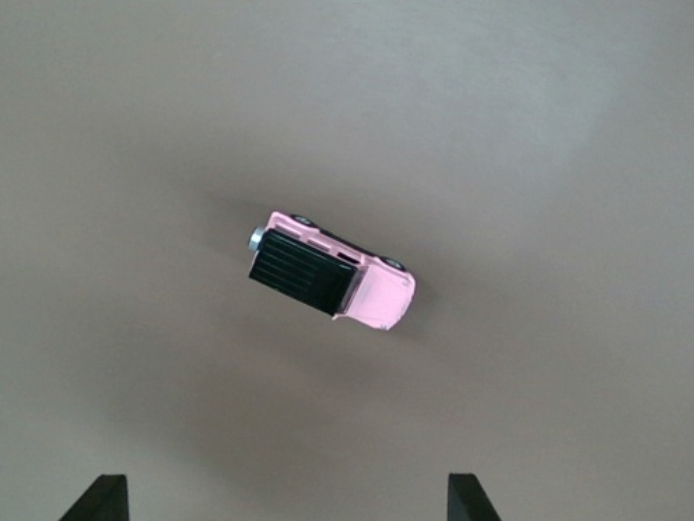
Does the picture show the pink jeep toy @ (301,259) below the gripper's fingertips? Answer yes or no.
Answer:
no
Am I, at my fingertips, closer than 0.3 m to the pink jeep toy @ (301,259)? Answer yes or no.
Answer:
yes
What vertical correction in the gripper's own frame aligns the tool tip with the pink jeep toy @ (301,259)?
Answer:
0.056 m up
